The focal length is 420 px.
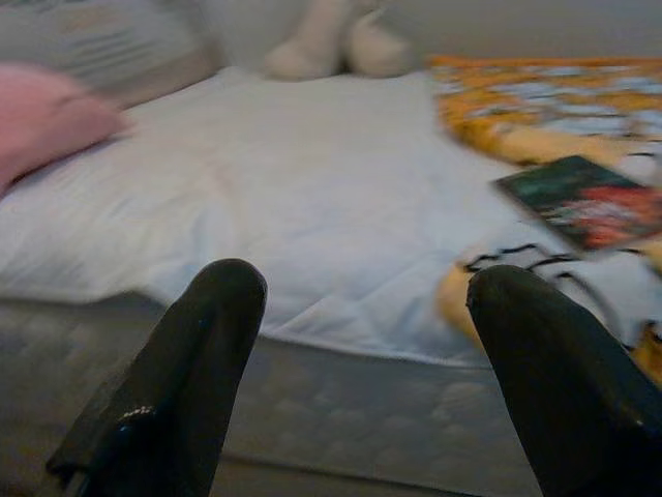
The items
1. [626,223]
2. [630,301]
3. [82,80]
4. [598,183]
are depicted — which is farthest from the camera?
[82,80]

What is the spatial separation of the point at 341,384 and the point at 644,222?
384mm

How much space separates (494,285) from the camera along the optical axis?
93 mm

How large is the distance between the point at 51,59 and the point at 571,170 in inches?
42.16

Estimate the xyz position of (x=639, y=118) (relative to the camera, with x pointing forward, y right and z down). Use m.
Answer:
(0.845, 0.610, -0.262)

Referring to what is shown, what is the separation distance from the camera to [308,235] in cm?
54.3

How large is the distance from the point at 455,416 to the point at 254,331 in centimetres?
44.2

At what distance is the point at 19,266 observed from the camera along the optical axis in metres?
0.54

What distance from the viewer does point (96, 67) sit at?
1043 millimetres

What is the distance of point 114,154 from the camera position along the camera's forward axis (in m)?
0.80

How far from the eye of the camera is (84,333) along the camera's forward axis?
0.54m

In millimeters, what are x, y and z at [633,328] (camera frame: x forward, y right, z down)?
(397, 281, 75)

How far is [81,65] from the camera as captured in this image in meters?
1.00

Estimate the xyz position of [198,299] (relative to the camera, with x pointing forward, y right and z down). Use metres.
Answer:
(0.080, -0.026, 0.010)

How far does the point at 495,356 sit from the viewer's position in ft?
0.31

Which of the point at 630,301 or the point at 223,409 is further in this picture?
the point at 630,301

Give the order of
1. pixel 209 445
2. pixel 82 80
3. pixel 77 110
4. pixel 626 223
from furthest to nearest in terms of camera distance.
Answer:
pixel 82 80, pixel 77 110, pixel 626 223, pixel 209 445

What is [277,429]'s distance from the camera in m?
0.56

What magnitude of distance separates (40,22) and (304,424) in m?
1.01

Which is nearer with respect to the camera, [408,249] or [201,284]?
[201,284]

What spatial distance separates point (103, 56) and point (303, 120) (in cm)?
56.3

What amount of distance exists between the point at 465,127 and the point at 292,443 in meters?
0.60

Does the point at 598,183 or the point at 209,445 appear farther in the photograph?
the point at 598,183
